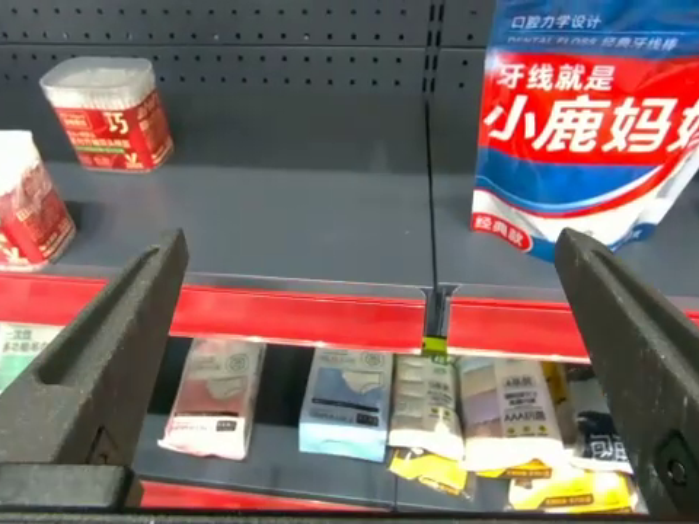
Question: Are the camera and the red-white-blue pouch near (610, 124) separated by more than 370 mm? Yes or no?
Answer: No

Question: I need to know if the spot at pixel (191, 66) is closer than 1000 mm to the camera. Yes or no?
Answer: Yes

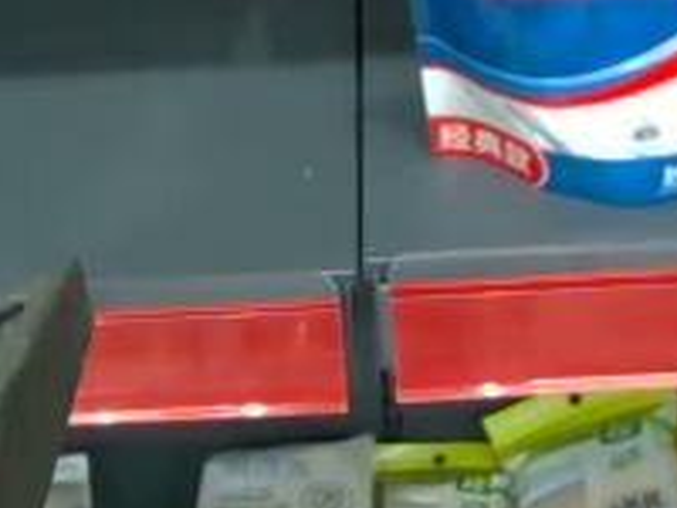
Question: Are the camera and the spot at pixel (52, 69) separated by more than 210 mm? Yes or no?
Answer: Yes

Question: I need to know if the spot at pixel (418, 320) is closer than 700 mm to the camera. Yes or no?
Answer: Yes

